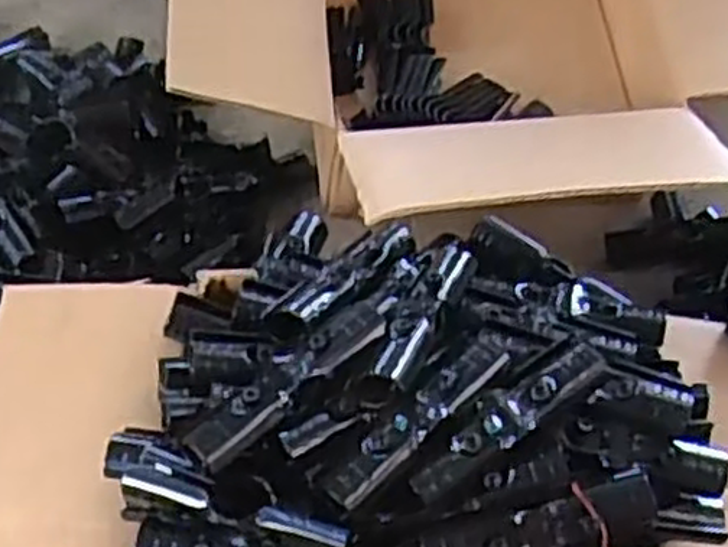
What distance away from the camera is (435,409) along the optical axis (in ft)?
1.825

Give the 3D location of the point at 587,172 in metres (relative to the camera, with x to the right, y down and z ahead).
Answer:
(0.172, -0.078, 0.772)

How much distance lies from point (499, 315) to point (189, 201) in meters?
0.324

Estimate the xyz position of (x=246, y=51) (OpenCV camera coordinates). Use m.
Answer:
(-0.095, -0.180, 0.818)

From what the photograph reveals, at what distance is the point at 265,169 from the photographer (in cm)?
94.0

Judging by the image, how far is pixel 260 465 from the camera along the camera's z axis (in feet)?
1.814

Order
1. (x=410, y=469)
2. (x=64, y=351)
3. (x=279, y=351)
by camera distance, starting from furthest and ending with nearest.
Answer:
(x=64, y=351) → (x=279, y=351) → (x=410, y=469)

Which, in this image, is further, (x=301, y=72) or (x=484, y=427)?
(x=301, y=72)

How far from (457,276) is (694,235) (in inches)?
14.29

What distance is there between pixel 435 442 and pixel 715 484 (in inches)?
6.91

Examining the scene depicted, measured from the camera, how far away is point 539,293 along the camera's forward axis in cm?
67.8

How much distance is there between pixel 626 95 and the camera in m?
1.006

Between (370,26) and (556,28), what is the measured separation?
22.6 cm

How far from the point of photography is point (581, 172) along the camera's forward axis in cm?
77.1

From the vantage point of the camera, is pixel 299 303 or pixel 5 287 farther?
pixel 5 287

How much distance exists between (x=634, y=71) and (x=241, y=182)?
0.416 m

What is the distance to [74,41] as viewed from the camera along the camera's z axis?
1059mm

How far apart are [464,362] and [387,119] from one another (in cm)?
40.5

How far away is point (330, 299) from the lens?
625 mm

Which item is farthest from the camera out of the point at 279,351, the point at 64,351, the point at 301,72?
the point at 301,72

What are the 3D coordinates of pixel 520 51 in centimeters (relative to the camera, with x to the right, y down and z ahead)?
(16.9, -23.9, 107.6)

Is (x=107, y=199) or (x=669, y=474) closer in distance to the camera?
(x=669, y=474)

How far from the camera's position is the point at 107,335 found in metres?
0.688
